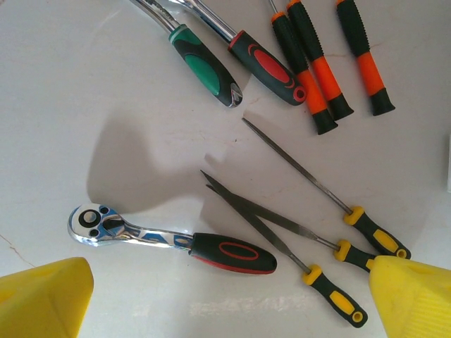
In the camera on the hand, the red handle at (268,67) is how much up or down from the gripper center line? In centimetres, please.
5.2 up
Distance of the chrome ratchet at (170,241) from the gripper fingertips? In centimetres, please. Just the number.
11.1
Tell the distance of the fingers tips to the green handle at (205,63). In centimetres, please. Just the number.
14.3
How far to the left or right of where the gripper is pointing is the red handle at (268,67)? In centimetres, please.
2.7 right
What is the depth gap between the gripper fingertips and the red handle at (268,67), along the approach direction only? In centimetres, please. Just the number.
13.7
